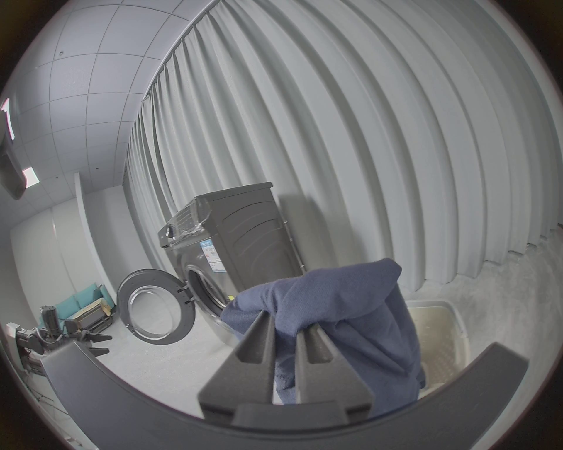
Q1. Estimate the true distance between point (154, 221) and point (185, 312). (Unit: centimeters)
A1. Close to 174.2 cm.

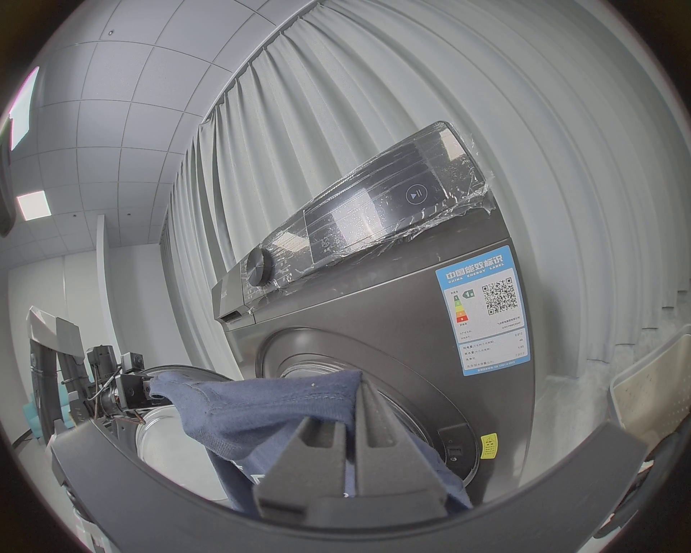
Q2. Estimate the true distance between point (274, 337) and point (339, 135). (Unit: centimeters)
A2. Close to 87.0 cm.

